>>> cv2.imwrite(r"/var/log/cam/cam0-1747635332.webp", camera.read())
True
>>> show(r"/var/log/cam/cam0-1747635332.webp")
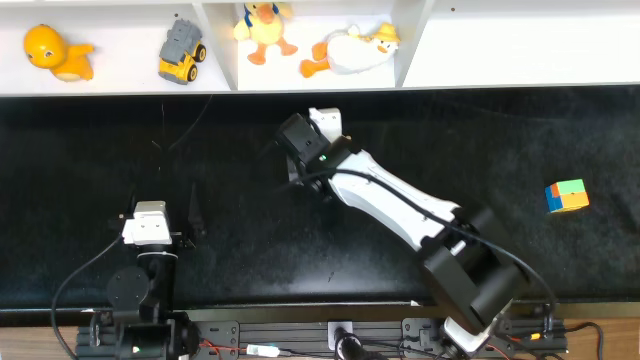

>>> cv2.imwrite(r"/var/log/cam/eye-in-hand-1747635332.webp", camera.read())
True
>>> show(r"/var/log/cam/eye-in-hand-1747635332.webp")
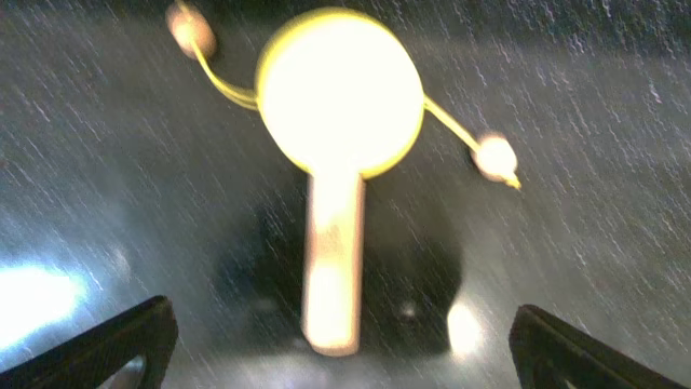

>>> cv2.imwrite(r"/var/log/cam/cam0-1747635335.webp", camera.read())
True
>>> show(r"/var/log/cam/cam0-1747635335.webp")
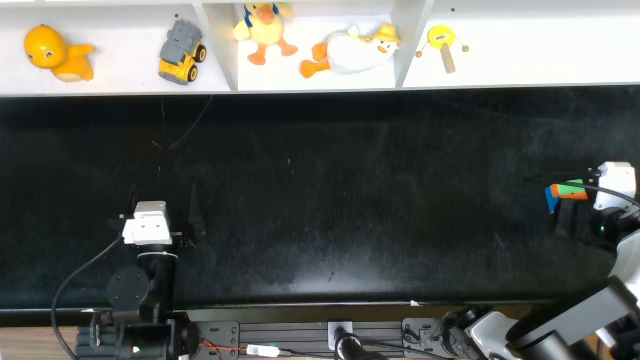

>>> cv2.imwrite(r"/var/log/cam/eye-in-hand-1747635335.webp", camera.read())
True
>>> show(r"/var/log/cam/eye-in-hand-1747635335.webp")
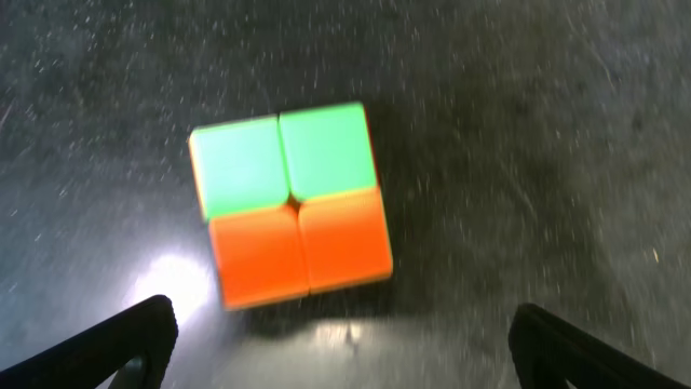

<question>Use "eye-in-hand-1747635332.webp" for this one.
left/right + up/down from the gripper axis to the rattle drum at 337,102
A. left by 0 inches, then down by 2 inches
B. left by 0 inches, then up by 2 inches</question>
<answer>B</answer>
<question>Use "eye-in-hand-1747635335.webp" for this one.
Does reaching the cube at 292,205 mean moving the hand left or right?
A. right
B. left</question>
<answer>B</answer>
